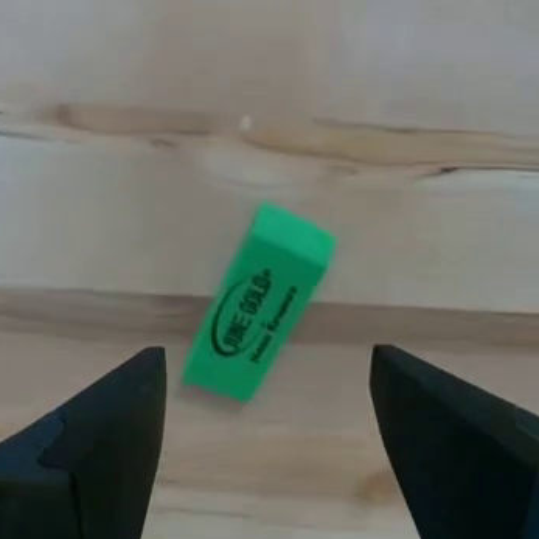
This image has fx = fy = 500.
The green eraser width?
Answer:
20 millimeters
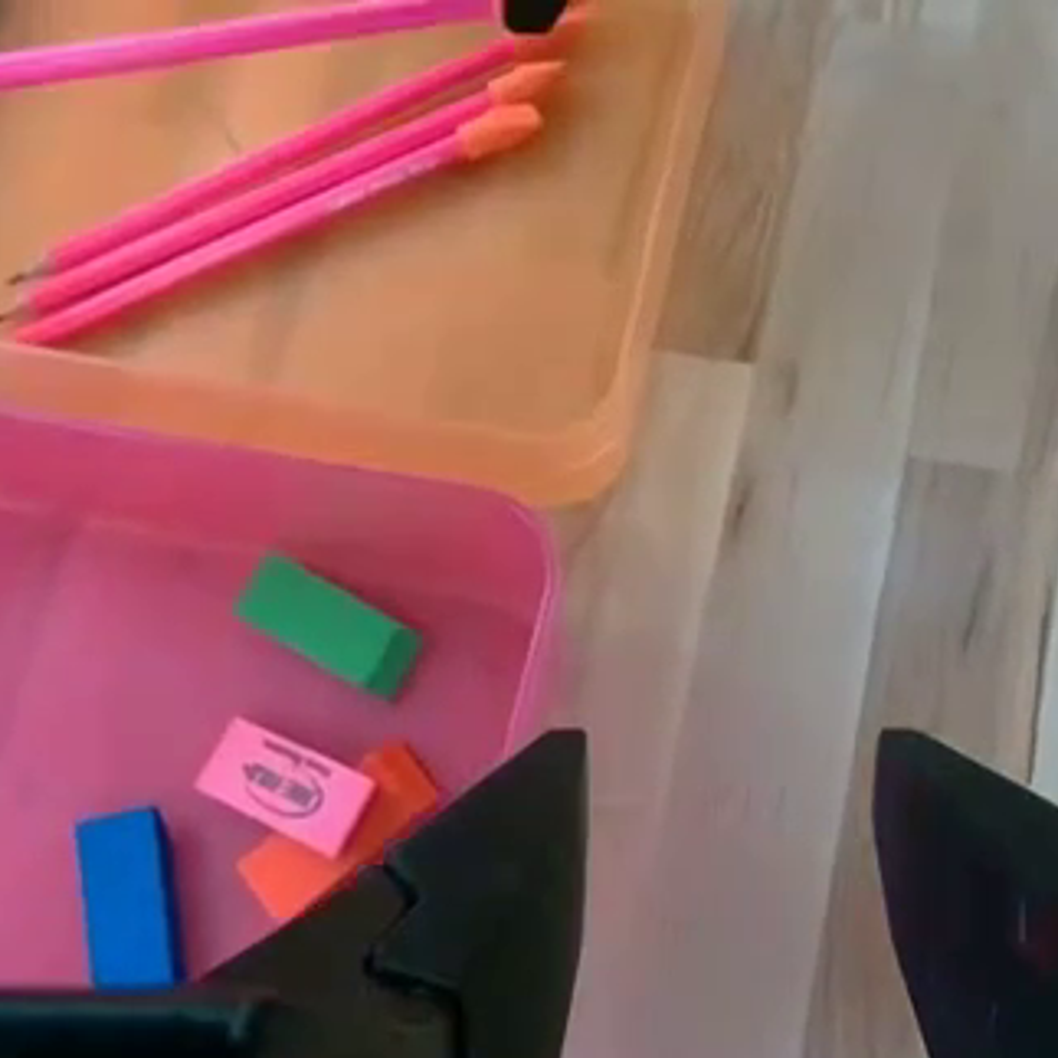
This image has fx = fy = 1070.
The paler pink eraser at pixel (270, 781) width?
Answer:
20 millimeters
